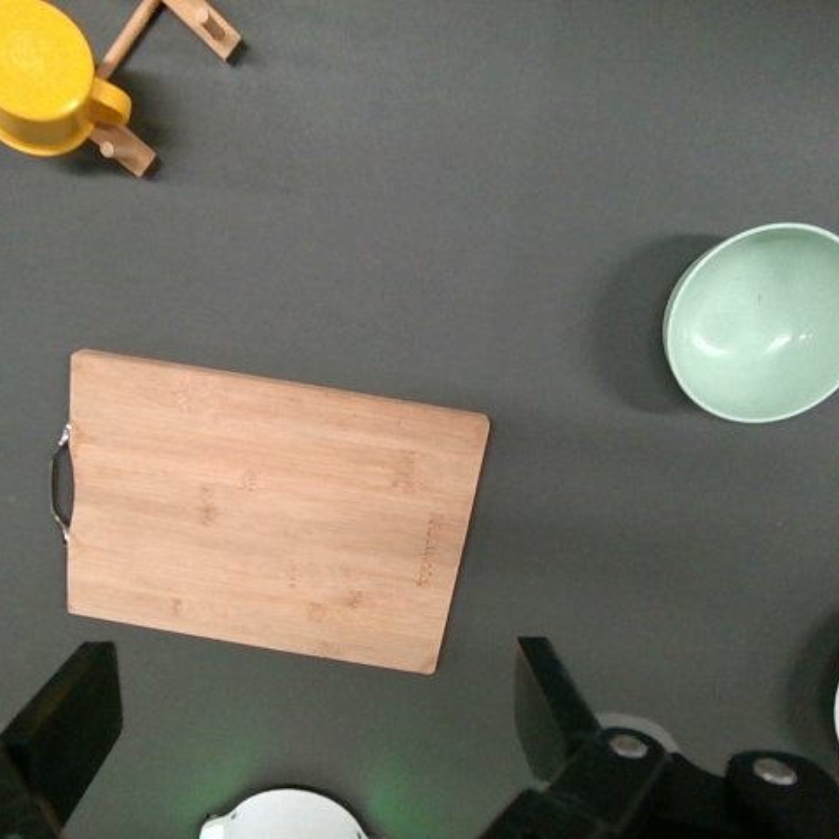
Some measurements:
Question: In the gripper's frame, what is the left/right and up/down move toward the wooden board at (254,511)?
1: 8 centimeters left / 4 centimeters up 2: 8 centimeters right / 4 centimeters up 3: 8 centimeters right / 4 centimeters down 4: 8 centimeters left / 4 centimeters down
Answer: 4

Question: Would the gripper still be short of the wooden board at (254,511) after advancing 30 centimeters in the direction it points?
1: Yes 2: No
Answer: 1

